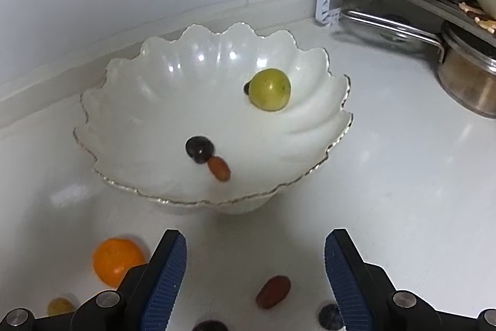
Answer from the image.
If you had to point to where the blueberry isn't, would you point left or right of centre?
left
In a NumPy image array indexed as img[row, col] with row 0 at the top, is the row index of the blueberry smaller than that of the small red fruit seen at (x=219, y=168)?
no
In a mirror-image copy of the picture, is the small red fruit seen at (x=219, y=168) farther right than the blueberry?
yes
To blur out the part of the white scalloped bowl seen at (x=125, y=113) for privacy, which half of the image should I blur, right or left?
left
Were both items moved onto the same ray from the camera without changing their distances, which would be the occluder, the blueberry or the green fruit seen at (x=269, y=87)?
the blueberry
